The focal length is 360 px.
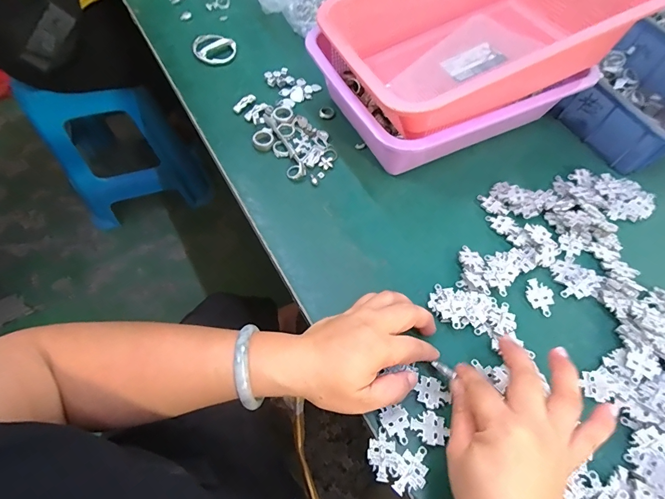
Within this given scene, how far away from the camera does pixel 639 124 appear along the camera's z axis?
0.41 metres

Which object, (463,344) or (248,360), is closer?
(248,360)

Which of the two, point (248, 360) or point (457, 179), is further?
point (457, 179)

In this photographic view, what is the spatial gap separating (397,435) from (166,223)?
3.686ft

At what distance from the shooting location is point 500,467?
0.730 feet

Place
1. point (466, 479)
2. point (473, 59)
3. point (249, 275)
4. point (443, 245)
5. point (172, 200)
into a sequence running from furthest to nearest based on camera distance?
point (249, 275) → point (172, 200) → point (473, 59) → point (443, 245) → point (466, 479)

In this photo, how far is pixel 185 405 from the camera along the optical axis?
0.30 m

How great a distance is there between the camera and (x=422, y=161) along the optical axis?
41.6 centimetres

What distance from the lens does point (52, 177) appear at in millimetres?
1328

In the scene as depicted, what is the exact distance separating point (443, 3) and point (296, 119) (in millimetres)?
236

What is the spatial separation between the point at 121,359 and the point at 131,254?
3.402 ft

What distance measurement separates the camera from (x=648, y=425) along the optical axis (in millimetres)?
299

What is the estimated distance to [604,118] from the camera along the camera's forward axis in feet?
1.45

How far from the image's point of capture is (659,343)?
330mm

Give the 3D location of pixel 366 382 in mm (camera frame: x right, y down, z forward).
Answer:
(26, 102, 276)

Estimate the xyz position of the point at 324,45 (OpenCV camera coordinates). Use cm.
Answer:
(-1.0, -24.9, 44.0)

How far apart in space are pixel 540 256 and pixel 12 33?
1023 millimetres

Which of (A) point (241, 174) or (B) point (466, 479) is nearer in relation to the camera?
(B) point (466, 479)

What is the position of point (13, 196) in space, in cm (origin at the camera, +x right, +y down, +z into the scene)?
(-117.3, -19.5, 132.0)

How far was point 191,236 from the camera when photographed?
124.2 cm

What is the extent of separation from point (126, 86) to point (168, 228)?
479 mm

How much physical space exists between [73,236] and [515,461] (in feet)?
4.56

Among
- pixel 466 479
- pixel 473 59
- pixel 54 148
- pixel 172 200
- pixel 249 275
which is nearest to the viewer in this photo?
pixel 466 479
